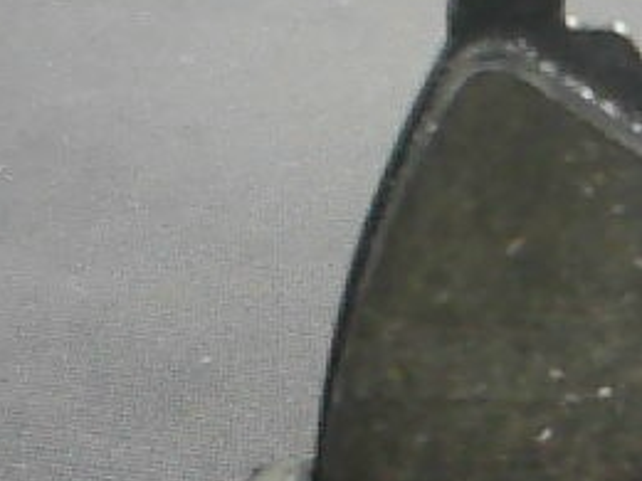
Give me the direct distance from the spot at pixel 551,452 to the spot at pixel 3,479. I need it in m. 0.363 m or so.
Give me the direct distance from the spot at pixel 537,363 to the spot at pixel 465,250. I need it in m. 0.013 m or so.
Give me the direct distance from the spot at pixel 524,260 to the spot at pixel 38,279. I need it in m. 0.444 m or so.
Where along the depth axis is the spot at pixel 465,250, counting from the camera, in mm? 115 mm from the camera.
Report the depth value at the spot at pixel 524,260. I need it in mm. It's 114 mm away.
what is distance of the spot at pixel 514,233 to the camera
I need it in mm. 114 mm from the camera.
